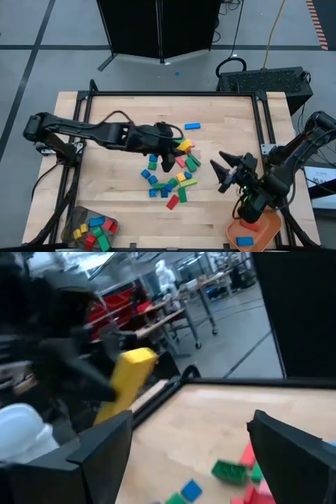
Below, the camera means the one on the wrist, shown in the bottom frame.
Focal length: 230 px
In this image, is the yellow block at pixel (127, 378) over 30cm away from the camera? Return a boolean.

False

